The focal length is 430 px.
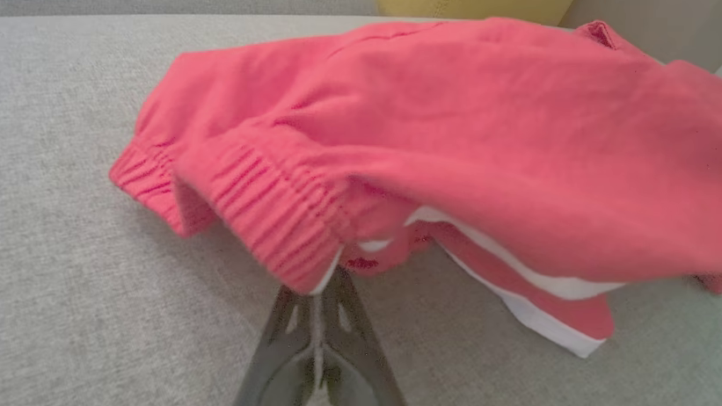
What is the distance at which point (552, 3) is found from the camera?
27.97 inches

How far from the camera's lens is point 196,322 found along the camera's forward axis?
124 mm

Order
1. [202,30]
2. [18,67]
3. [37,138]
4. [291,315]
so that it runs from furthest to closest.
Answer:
[202,30]
[18,67]
[37,138]
[291,315]

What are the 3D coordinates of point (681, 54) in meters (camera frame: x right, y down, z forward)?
(0.464, -0.215, 0.674)

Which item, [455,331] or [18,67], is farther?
[18,67]

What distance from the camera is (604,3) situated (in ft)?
2.401

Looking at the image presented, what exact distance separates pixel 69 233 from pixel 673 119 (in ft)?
0.655

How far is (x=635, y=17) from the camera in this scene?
2.321ft

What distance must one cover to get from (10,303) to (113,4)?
386mm

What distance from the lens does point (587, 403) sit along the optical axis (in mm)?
151

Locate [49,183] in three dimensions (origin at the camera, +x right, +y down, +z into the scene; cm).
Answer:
(-11.2, -0.8, 14.4)

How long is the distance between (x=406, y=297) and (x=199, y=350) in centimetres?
7.4

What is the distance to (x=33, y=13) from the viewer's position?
36.0cm

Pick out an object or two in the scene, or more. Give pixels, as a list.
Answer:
- ribbed waistband [271, 213]

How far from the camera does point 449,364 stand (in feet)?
0.470

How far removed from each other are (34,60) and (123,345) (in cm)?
17.4

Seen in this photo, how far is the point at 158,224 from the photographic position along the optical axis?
0.476 ft

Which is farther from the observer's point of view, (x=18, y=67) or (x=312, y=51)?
(x=18, y=67)
